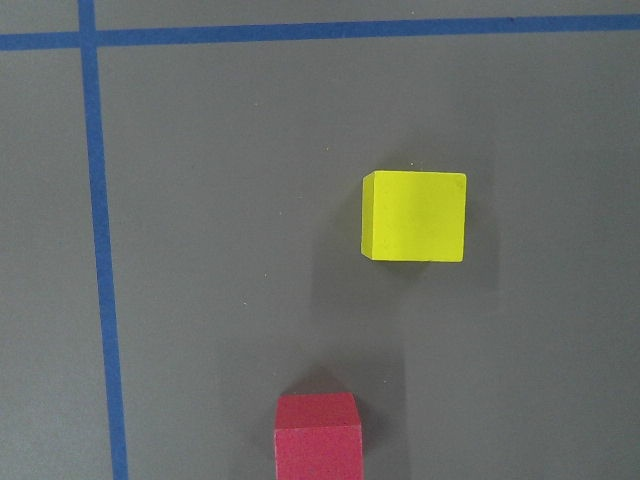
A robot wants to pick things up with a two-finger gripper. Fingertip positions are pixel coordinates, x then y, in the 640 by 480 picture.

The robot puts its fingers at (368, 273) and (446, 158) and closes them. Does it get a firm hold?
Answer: Yes

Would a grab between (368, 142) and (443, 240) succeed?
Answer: No

